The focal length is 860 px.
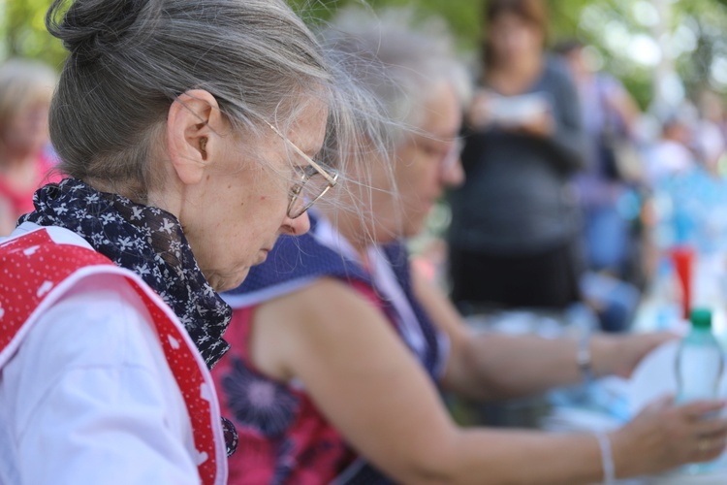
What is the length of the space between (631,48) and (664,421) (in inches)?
557

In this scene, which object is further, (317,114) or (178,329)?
(317,114)

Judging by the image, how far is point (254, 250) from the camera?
0.95 m

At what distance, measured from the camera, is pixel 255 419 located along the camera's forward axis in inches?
63.1

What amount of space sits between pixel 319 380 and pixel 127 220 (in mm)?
739

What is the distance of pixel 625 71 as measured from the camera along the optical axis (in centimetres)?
1639

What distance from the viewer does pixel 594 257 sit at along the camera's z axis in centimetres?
565

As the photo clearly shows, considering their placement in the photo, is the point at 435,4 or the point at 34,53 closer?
the point at 34,53

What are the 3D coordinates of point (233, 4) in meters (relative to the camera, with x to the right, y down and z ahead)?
(-0.13, -0.24, 0.88)

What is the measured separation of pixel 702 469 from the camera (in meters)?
1.77

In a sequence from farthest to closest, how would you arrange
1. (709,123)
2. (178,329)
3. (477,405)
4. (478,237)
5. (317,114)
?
1. (709,123)
2. (478,237)
3. (477,405)
4. (317,114)
5. (178,329)

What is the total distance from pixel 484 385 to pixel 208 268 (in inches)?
58.1

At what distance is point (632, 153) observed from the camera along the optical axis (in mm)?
6156

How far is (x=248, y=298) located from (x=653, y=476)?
91 centimetres

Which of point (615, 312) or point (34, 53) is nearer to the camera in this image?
point (615, 312)

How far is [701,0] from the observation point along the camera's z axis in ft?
59.8

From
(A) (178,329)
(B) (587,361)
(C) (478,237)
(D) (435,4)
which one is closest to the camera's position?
(A) (178,329)

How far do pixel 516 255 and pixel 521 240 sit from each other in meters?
0.07

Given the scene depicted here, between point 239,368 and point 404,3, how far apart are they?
6088 millimetres

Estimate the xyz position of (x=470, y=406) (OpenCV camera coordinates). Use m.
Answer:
(0.37, 0.57, 2.98)

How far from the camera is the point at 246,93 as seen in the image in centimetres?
87

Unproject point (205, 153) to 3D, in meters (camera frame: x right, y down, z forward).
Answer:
(-0.16, -0.09, 0.87)

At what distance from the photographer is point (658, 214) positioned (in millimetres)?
6855
